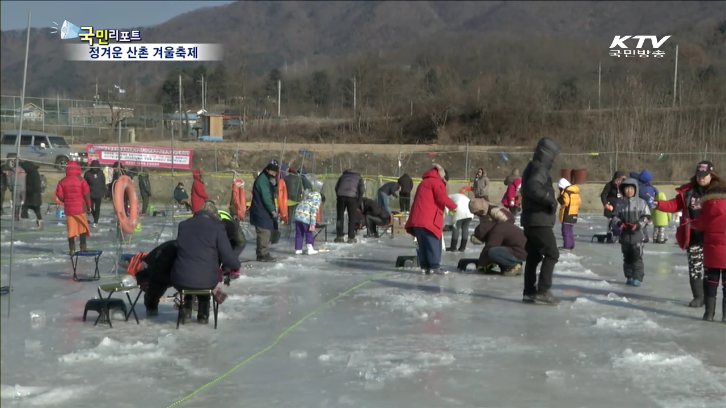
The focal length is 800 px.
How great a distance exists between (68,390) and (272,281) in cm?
541

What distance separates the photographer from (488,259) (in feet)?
37.5

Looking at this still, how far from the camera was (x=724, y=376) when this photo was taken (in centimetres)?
603

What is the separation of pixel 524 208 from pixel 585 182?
65.4ft

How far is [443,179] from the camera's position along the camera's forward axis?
38.8ft

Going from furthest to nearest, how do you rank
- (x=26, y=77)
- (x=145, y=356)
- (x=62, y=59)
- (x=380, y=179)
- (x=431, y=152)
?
1. (x=431, y=152)
2. (x=380, y=179)
3. (x=62, y=59)
4. (x=26, y=77)
5. (x=145, y=356)

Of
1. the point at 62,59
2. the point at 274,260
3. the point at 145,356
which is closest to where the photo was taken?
the point at 145,356

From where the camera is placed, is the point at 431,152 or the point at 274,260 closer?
the point at 274,260

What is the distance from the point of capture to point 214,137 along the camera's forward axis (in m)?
33.6

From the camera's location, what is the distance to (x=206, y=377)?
19.4 ft

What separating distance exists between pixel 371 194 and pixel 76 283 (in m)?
12.9

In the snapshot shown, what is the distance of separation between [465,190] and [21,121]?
1010cm

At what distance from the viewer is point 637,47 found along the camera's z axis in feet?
46.1

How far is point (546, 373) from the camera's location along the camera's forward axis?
609cm

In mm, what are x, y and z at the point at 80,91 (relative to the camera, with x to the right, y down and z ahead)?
(-6921, -2761, 19656)

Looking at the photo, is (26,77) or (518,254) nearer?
(26,77)

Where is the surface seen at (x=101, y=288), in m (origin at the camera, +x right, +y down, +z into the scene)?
(-2.48, 0.80, 7.60)

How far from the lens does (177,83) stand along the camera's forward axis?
68.3 feet

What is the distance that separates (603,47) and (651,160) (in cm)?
436

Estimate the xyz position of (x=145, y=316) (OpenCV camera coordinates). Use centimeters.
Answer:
(-223, 116, 823)

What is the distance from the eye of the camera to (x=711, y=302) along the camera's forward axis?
8117mm

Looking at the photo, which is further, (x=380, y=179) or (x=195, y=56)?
(x=380, y=179)

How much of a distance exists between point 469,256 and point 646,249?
3794mm
